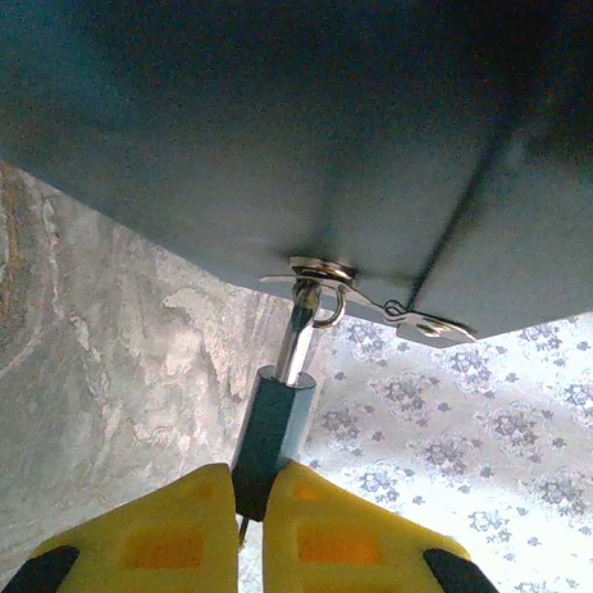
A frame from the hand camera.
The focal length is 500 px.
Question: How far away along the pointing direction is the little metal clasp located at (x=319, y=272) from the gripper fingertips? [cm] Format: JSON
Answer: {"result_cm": 1.2}

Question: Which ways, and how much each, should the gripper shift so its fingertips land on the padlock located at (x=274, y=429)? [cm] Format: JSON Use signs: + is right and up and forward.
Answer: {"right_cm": 0.5, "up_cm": 1.4, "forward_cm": 0.1}

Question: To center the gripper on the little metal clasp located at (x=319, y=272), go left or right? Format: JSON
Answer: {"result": "right"}

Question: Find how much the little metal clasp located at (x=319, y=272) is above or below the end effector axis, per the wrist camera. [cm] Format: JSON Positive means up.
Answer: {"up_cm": 4.0}

